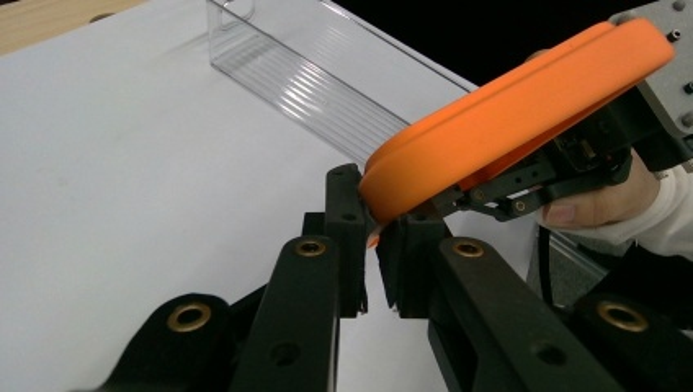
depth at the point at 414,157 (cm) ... 8.7
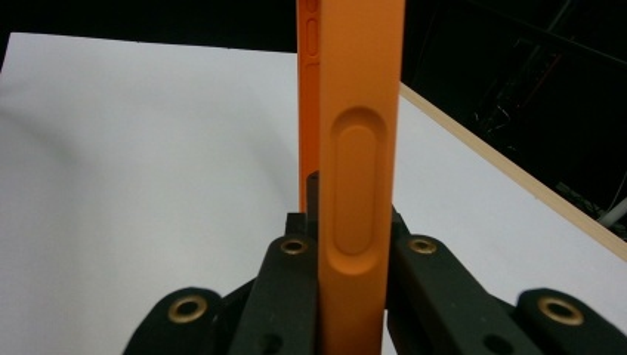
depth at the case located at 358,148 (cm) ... 5.6
